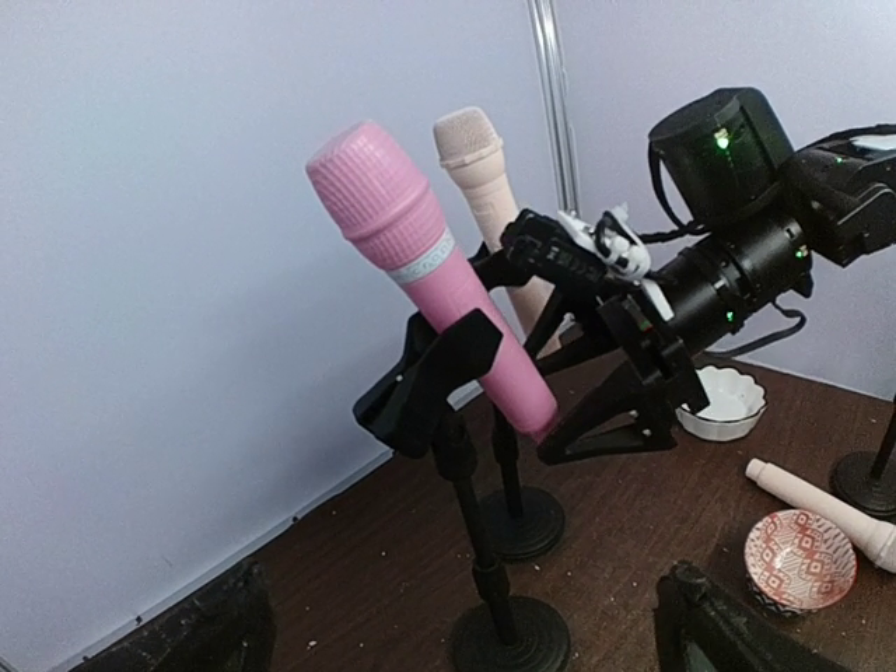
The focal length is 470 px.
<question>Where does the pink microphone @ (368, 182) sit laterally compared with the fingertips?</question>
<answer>4.0cm left.</answer>
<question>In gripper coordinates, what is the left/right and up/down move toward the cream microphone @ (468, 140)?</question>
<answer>0.1cm right, then 9.3cm up.</answer>
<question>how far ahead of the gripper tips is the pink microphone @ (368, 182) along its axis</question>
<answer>12.9cm.</answer>
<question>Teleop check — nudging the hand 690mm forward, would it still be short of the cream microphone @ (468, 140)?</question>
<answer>No.</answer>
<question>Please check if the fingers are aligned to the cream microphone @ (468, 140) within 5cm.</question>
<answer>No.</answer>
